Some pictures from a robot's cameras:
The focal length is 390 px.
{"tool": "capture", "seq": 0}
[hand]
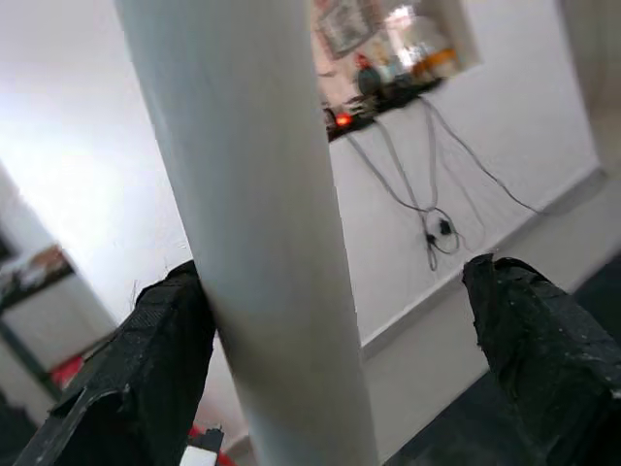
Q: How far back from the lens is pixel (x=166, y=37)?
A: 6.2 centimetres
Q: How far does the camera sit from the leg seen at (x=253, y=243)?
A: 7.4 centimetres
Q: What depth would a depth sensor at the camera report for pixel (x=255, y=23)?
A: 6.2 centimetres
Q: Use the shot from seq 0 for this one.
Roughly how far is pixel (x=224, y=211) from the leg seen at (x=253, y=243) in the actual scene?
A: 0.8 centimetres
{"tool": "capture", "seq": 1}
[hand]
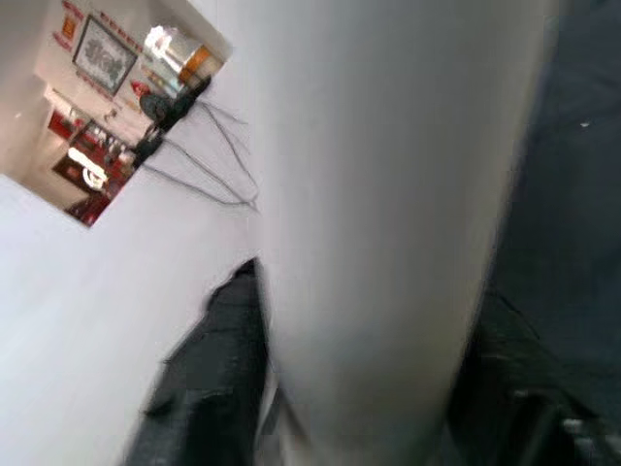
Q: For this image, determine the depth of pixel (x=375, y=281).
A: 5.1 centimetres
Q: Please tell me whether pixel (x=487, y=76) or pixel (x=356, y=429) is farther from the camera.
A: pixel (x=356, y=429)
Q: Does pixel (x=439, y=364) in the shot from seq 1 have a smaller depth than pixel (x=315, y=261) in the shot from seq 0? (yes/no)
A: yes
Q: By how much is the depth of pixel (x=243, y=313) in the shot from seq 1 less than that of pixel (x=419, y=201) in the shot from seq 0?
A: 136.2 centimetres
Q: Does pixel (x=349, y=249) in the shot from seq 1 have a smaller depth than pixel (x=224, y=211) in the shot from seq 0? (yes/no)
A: yes
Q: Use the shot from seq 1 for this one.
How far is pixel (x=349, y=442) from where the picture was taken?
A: 6.8 centimetres
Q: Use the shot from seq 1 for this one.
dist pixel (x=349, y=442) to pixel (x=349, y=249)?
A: 3.8 centimetres
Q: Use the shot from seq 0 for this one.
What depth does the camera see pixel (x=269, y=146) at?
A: 6.9 centimetres
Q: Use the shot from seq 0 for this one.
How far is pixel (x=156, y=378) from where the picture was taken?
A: 6.5 centimetres
